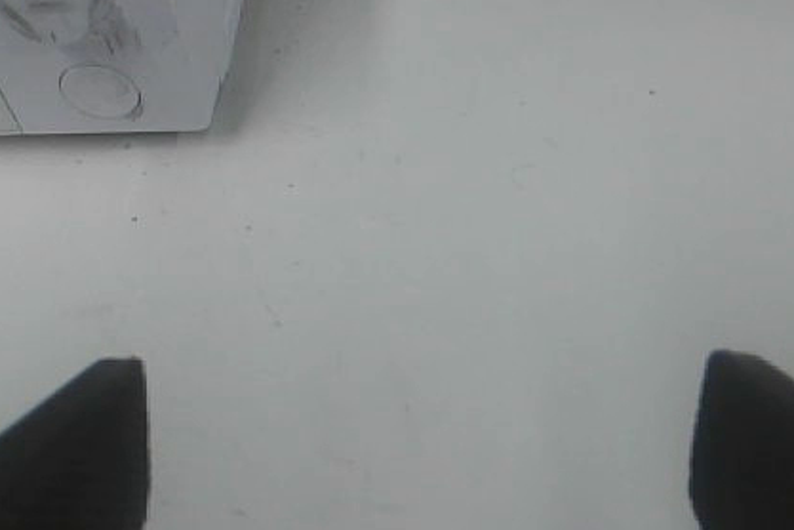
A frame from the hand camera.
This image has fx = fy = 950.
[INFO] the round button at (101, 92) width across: 3.5 cm.
